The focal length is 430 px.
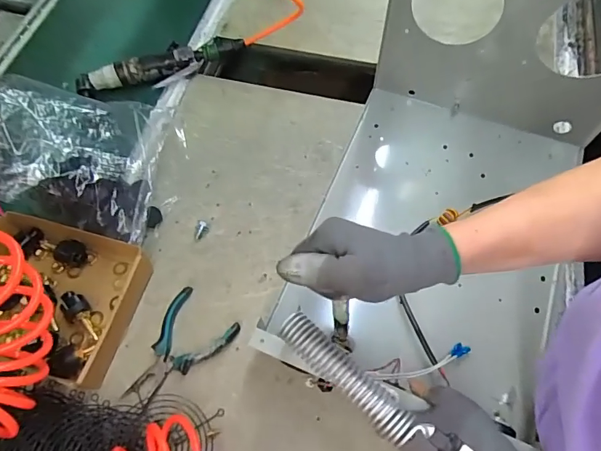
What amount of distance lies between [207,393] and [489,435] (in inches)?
12.35

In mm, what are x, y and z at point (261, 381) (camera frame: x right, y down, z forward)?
(-48, 193, 528)

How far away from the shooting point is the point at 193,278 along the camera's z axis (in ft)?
1.926

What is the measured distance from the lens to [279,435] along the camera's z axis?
1.638ft

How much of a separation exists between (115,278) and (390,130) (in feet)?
1.502

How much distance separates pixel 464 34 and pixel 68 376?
0.830 meters

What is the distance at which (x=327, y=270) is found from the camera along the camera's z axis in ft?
1.012

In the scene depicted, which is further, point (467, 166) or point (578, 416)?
point (467, 166)

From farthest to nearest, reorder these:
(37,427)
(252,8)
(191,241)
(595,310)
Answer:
(252,8) > (191,241) > (37,427) > (595,310)

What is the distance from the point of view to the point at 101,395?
522mm

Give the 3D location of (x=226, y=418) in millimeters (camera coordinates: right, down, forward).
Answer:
(-88, 228, 508)

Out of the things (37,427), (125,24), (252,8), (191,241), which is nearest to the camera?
(37,427)

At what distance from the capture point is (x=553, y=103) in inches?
23.48

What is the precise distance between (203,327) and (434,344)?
0.294m

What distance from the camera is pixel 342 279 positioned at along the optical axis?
30.8 cm

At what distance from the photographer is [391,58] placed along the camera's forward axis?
25.27 inches

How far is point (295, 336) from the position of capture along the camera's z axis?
1.323 feet

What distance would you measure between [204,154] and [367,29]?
389 millimetres

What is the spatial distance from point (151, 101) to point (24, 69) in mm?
293

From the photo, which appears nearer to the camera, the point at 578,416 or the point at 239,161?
the point at 578,416

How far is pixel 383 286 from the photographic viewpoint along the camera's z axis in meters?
0.310

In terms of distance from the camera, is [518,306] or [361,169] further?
[361,169]

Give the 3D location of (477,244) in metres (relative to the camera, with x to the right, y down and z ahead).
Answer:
(0.134, 0.015, 0.323)
